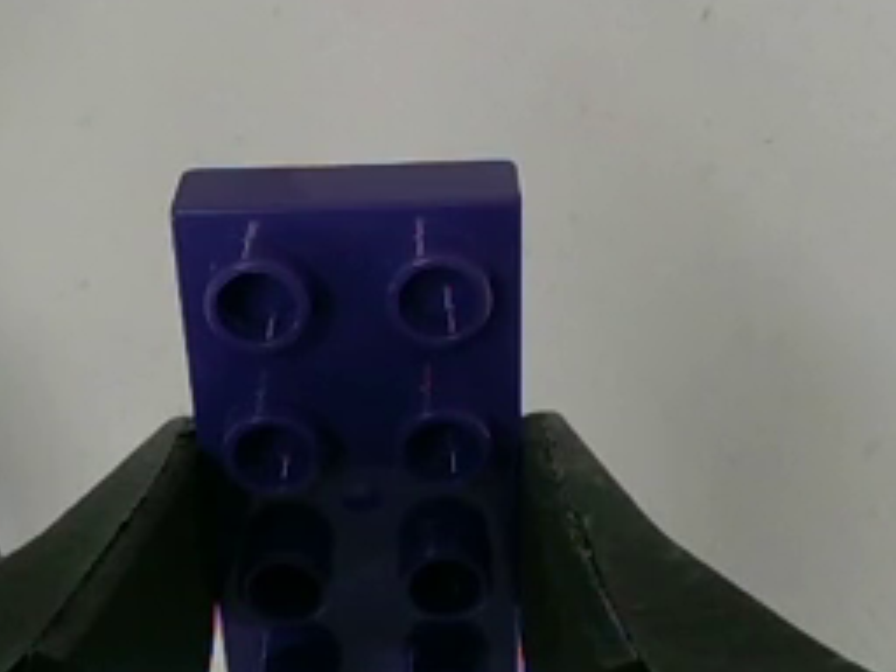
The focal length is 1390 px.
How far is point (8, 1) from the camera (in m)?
0.570
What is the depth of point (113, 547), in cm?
10.4
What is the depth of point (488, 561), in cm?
13.9
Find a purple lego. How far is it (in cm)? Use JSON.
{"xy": [348, 292], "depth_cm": 12.9}
